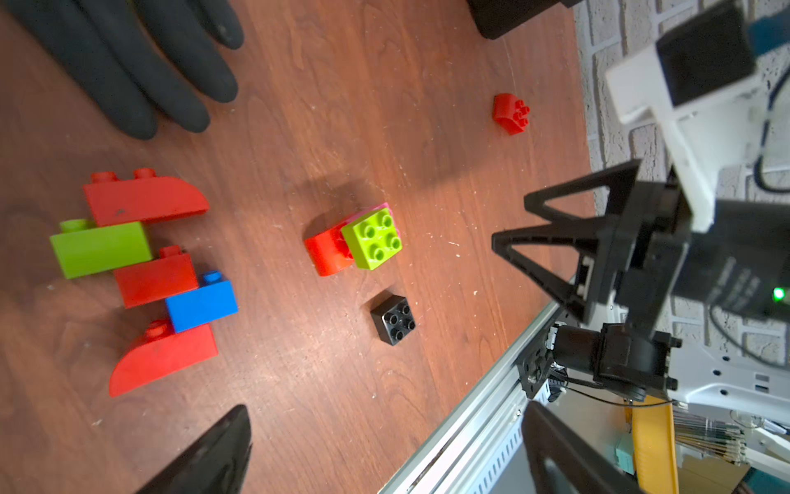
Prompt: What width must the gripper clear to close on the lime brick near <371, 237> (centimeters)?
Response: Somewhere near 4 centimeters.

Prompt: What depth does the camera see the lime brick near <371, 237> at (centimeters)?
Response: Maybe 19 centimeters.

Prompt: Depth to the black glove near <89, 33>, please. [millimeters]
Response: I'd estimate 136 millimeters.

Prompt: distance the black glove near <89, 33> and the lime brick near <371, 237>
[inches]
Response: My estimate is 7 inches.

